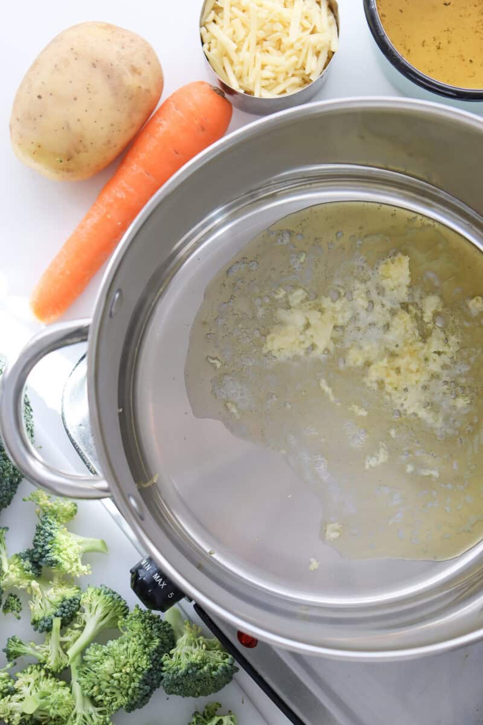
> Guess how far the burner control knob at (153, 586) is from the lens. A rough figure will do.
57 cm
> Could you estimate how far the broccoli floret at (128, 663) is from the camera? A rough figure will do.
60 cm
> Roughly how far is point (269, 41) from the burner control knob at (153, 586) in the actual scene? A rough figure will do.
33 cm
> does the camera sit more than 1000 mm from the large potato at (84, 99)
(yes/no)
No
